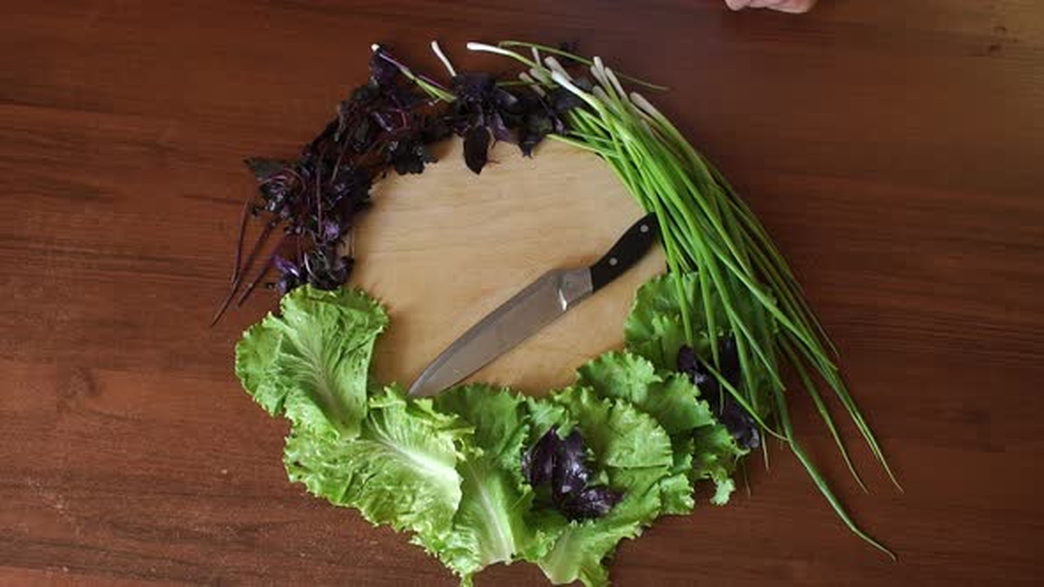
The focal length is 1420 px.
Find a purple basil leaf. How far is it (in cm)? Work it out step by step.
Position in the image: (565, 476)
Opposite edges: (537, 441), (600, 515)
Apparent size = √((600 − 537)² + (515 − 441)²) = 97 px
True size ≈ 7.9 cm
Depth = focal length × true size ÷ apparent size = 1420 × 7.9 ÷ 97 = 115.6 cm
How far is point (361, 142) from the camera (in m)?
1.251
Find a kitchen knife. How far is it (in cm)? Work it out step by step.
Position in the image: (533, 310)
Opposite edges: (409, 393), (655, 228)
Apparent size = √((655 − 409)² + (393 − 228)²) = 296 px
True size ≈ 25.4 cm
Depth = focal length × true size ÷ apparent size = 1420 × 25.4 ÷ 296 = 121.9 cm
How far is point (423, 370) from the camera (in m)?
1.215
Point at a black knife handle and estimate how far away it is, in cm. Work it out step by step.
Position in the image: (625, 251)
Opposite edges: (591, 290), (655, 214)
Apparent size = √((655 − 591)² + (290 − 214)²) = 99 px
True size ≈ 8.6 cm
Depth = focal length × true size ÷ apparent size = 1420 × 8.6 ÷ 99 = 123.4 cm
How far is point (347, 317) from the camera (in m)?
1.197
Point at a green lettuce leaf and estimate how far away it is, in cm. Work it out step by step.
Position in the image: (388, 464)
Opposite edges: (284, 457), (455, 469)
Apparent size = √((455 − 284)² + (469 − 457)²) = 171 px
True size ≈ 14.2 cm
Depth = focal length × true size ÷ apparent size = 1420 × 14.2 ÷ 171 = 117.9 cm
